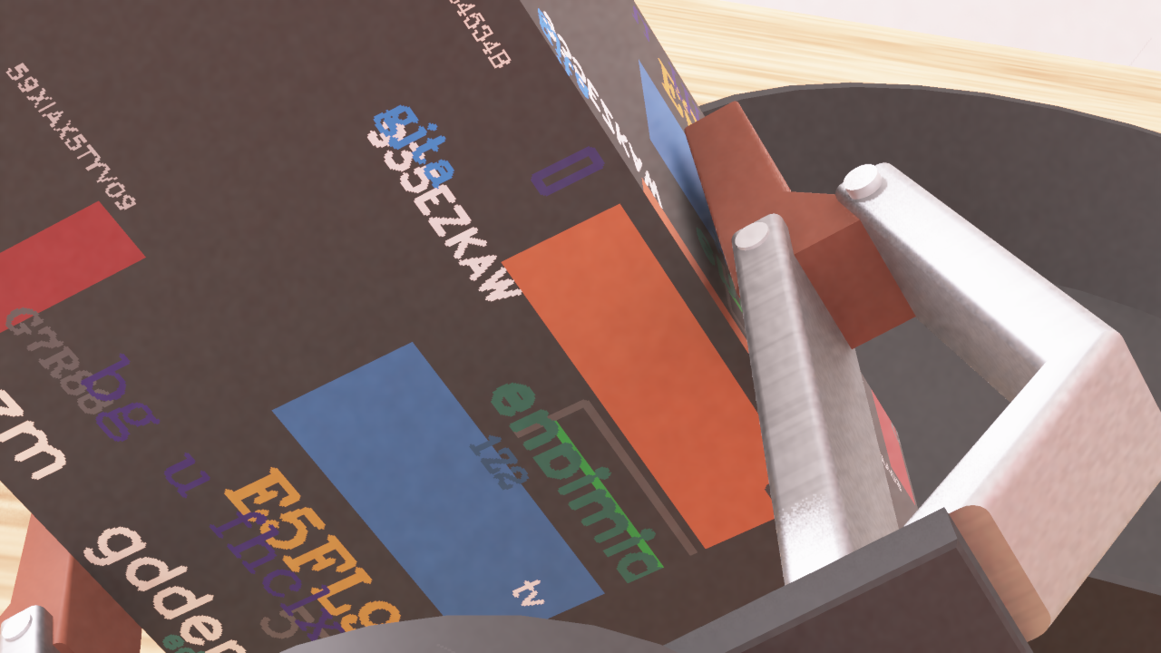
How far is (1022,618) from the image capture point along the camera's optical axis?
226 mm

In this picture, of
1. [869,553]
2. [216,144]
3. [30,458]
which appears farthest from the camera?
[30,458]

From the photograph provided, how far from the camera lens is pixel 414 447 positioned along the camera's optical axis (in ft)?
0.959

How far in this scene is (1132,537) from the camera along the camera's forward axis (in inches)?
19.40

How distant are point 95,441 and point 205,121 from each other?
0.172 feet

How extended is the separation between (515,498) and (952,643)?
0.093m

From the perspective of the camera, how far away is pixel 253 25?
9.99 inches

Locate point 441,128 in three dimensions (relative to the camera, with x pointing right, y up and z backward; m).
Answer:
(-0.017, 0.024, -0.263)

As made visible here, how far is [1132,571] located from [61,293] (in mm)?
284

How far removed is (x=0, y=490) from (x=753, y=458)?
195 mm

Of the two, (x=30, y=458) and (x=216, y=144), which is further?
(x=30, y=458)

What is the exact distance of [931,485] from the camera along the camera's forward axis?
0.495 meters

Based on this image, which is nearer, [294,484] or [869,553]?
[869,553]

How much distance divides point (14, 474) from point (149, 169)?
5.3cm

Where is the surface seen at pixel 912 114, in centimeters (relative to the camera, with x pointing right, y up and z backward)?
(9.1, 5.8, -59.7)

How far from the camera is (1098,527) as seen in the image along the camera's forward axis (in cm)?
22.8

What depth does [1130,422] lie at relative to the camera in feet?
0.750

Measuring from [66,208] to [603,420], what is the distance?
76 millimetres

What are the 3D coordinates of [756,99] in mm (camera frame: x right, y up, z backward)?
(46, 60, -570)

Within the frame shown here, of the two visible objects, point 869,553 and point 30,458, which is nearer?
point 869,553

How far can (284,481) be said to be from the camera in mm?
295

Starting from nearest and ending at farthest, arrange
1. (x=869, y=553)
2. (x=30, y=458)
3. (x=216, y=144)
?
(x=869, y=553) < (x=216, y=144) < (x=30, y=458)

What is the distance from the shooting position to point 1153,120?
29.23 inches
